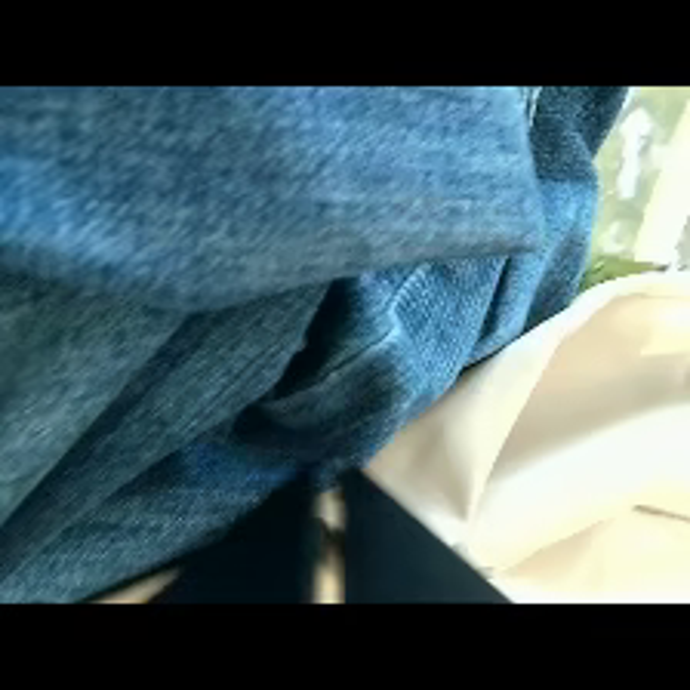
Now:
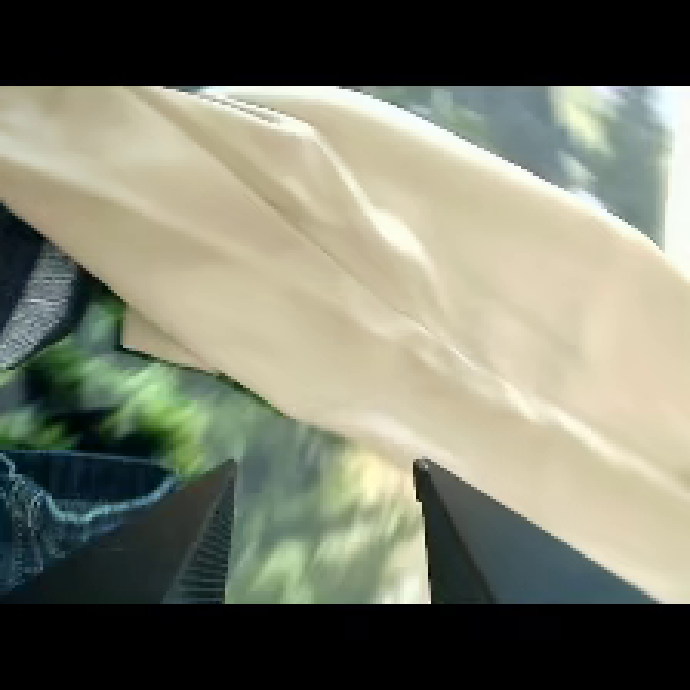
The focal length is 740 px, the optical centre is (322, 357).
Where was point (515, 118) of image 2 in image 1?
out of view
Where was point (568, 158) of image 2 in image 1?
out of view
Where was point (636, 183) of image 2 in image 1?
out of view
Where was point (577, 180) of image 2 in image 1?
out of view
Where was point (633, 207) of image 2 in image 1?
out of view
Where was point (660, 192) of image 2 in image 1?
out of view
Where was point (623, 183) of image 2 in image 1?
out of view
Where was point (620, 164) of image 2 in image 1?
out of view
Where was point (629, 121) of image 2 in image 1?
out of view
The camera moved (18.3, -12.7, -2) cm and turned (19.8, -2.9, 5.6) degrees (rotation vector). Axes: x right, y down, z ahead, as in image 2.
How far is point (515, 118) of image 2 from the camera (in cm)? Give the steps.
In image 1: out of view, so can't triangulate
Depth ~ 41.9 cm
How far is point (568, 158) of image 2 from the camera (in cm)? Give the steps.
In image 1: out of view, so can't triangulate
Depth ~ 42.9 cm
